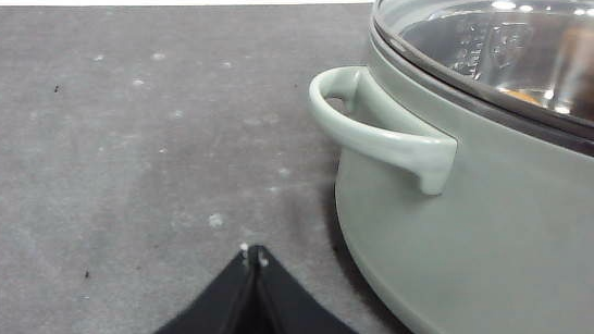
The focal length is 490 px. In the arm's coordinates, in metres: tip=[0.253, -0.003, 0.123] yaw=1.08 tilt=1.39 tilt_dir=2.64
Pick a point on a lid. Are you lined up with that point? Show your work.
Lid: pixel (503, 31)
Where the gripper would land if lowered straight down: below the image
Error right in the image ≈ 0.157 m
Error up in the image ≈ 0.210 m
Image right, in the arm's axes = (cos(yaw), sin(yaw)) = (cos(1.08), sin(1.08)) = (0.471, 0.882)
Image up, in the arm's axes = (-sin(yaw), cos(yaw)) = (-0.882, 0.471)
Move = error right × image right + error up × image up = 0.157 × (0.471, 0.882) + 0.210 × (-0.882, 0.471) = (-0.111, 0.237) m
New position = tip + move = (0.253, -0.003) + (-0.111, 0.237) = (0.142, 0.234) m
Distance to move = √((-0.111)² + 0.237²) = 0.262 m
Lined up (within 0.02 m)? 0.262 ≥ 0.02, so no
